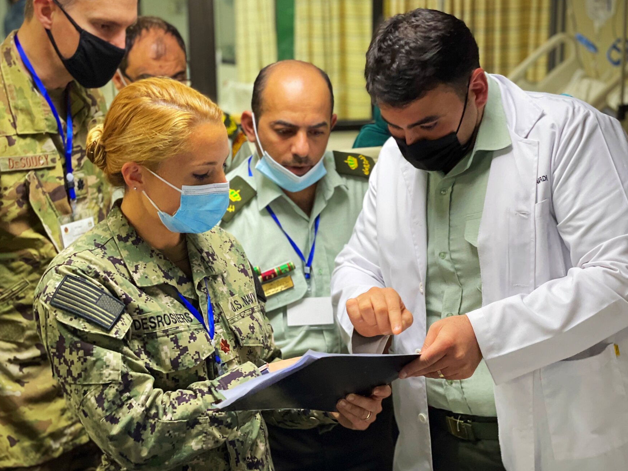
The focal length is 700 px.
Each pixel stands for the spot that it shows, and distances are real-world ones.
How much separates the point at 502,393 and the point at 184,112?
86 centimetres

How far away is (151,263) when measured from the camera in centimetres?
135

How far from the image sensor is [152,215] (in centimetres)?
138

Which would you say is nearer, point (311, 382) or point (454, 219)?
point (311, 382)

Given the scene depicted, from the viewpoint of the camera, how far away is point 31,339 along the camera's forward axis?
195 cm

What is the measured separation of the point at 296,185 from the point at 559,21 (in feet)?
10.9

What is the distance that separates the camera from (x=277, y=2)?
15.0 ft

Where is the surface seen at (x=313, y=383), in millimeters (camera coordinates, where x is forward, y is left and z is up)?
(1209, 1, -256)

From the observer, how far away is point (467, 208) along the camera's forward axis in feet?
5.03

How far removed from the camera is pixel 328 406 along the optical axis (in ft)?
4.45

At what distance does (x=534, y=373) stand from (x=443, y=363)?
0.25 meters

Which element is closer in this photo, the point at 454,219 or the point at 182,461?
the point at 182,461

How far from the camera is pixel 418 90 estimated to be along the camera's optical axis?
1400 millimetres

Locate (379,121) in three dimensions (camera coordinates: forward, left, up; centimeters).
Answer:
(242, -23, 39)

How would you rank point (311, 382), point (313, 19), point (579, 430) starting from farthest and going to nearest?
point (313, 19) → point (579, 430) → point (311, 382)

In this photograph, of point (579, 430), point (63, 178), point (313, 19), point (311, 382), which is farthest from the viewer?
point (313, 19)

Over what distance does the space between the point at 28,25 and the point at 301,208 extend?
0.93 metres

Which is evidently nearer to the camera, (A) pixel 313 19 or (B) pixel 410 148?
(B) pixel 410 148

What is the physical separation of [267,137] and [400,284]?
2.10 feet

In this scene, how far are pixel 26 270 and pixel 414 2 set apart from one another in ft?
10.9

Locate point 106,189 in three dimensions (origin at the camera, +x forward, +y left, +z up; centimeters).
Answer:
(214, 63, 14)

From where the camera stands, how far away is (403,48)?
4.57ft

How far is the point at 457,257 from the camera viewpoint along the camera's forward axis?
1.53m
